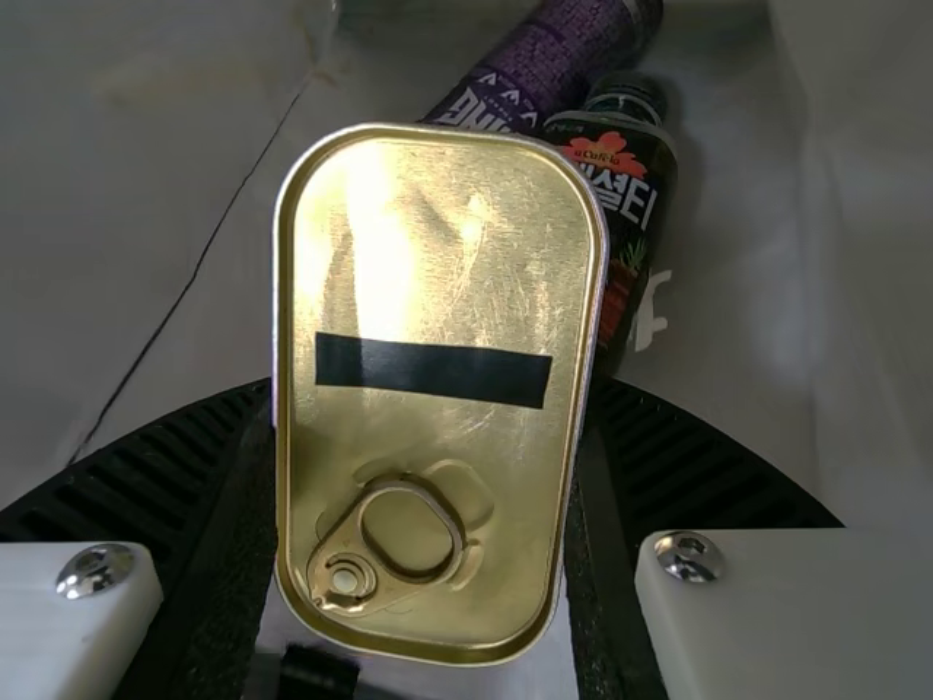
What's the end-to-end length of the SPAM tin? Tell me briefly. 3.8 in or so.
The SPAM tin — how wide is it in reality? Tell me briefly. roughly 2.1 in
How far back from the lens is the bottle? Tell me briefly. Close to 8.9 in.
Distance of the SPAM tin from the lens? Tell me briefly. The depth is 3.8 in.
